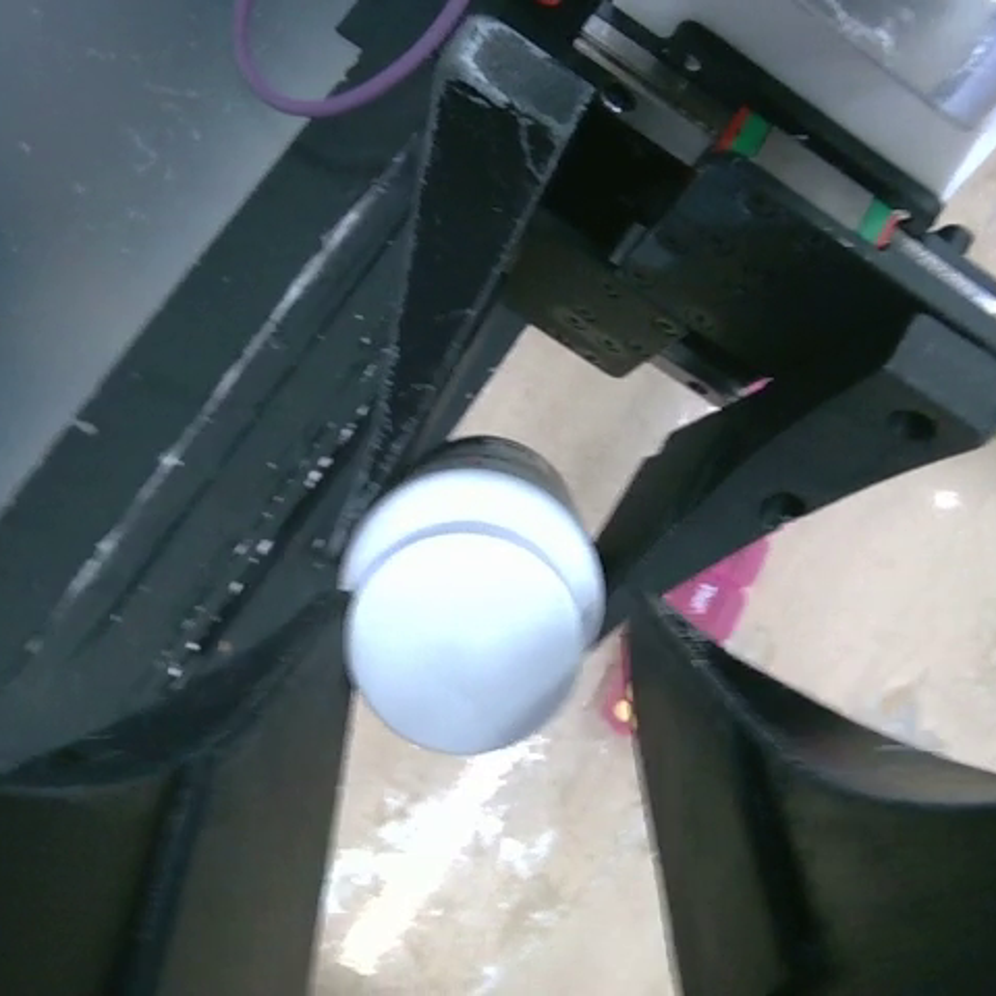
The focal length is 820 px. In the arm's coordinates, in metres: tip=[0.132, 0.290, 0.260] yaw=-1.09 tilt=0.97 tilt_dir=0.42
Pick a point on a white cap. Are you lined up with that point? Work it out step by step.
White cap: at (472, 571)
Spot straight below the gripper: (492, 608)
Gap right in the picture ≈ -0.006 m
Gap up in the picture ≈ 0.006 m
Picture right, in the arm's axes = (cos(yaw), sin(yaw)) = (cos(-1.09), sin(-1.09)) = (0.462, -0.887)
Picture up, in the arm's axes = (-sin(yaw), cos(yaw)) = (0.887, 0.462)
Move = gap right * picture right + gap up * picture up = -0.006 * (0.462, -0.887) + 0.006 * (0.887, 0.462) = (0.003, 0.008) m
Goal = tip + move = (0.132, 0.290) + (0.003, 0.008) = (0.135, 0.298) m
Distance to move = sqrt(0.003^2 + 0.008^2) = 0.009 m
Lined up (within 0.02 m)? 0.009 < 0.02, so yes
